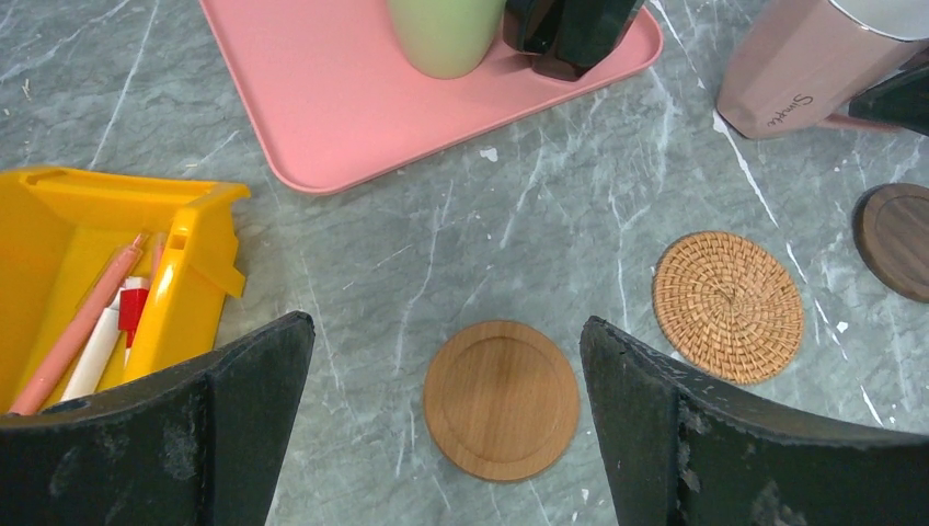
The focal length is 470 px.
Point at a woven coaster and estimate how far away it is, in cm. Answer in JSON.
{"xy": [726, 296], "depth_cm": 30.3}
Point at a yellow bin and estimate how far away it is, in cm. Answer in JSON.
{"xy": [76, 213], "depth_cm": 27.3}
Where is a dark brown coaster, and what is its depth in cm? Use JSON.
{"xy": [892, 210], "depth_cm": 33.2}
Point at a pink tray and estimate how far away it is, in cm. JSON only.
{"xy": [353, 115], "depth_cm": 33.0}
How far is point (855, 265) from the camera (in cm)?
32.2
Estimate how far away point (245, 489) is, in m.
0.105
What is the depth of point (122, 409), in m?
0.074
